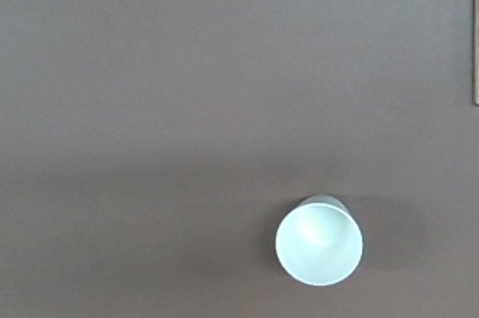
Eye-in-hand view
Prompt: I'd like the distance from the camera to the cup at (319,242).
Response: Maybe 0.57 m.

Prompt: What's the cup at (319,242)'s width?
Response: I'd estimate 0.08 m.

